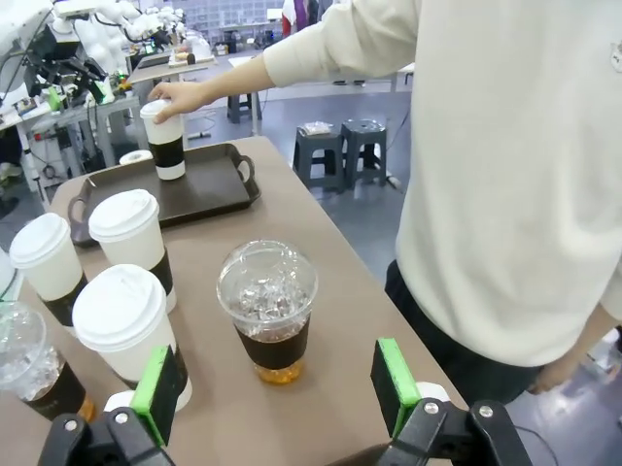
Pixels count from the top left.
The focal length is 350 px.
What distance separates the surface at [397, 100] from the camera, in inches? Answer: 165.4 in
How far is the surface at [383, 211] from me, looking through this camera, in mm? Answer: 2269 mm
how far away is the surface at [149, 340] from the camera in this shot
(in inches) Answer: 10.3 in
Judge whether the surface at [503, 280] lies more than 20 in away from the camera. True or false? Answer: false
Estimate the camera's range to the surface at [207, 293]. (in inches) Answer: 19.5 in
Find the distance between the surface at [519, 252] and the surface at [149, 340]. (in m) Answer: 0.374 m
